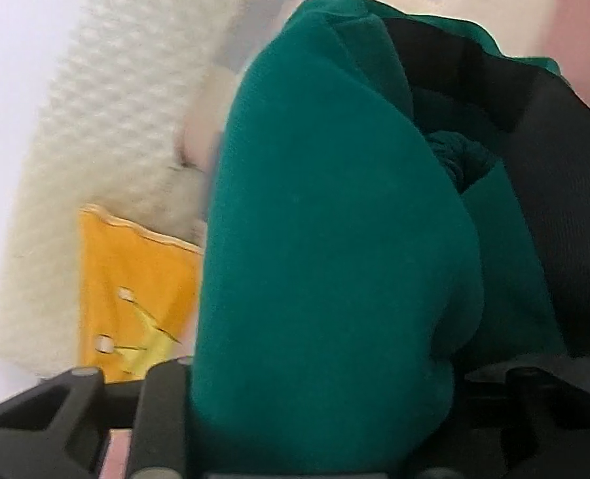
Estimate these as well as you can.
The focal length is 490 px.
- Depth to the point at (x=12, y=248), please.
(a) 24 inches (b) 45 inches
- b
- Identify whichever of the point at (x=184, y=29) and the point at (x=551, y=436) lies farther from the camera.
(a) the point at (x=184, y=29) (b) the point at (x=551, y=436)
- a
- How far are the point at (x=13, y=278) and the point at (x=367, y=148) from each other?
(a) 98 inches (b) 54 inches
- b
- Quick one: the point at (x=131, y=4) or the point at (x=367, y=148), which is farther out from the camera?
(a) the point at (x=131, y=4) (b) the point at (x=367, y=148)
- a
